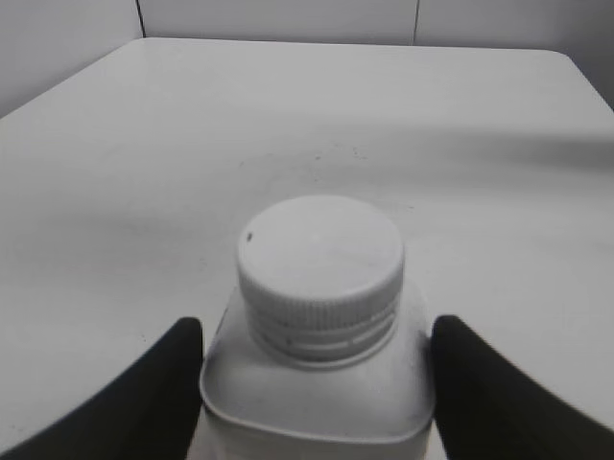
<question>Order point (x=383, y=111) and the cap near (x=321, y=262) by distance to the camera: which is closest? Reply in plain English.</question>
<answer>the cap near (x=321, y=262)</answer>
<question>Depth of point (x=191, y=305) from the viewer? Reply in plain English.</question>
<answer>It's roughly 249 mm from the lens.</answer>
<question>Point (x=319, y=119) nearer to the lens than point (x=446, y=348)? Reply YES or NO.</question>
<answer>NO</answer>
<question>quick q: point (x=432, y=350) farther from cam than point (x=419, y=105)? Reply YES or NO.</question>
<answer>NO</answer>
<question>Find the real distance, not the image one, between the cap near (x=321, y=262) and point (x=191, y=305). Reply in plain English.</question>
<answer>Best guess: 171 mm.</answer>
<question>Point (x=482, y=367) is how far from the camera? Reply in plain English.</question>
<answer>Point (x=482, y=367) sits about 92 mm away.</answer>
<question>how far point (x=446, y=348) from point (x=482, y=367)
Reply in plain English.</question>
<answer>Estimated: 14 mm.</answer>
<question>In three-dimensional space, how far apart are point (x=319, y=119) and point (x=383, y=111)? Reply in plain English.</question>
<answer>Looks like 63 mm.</answer>
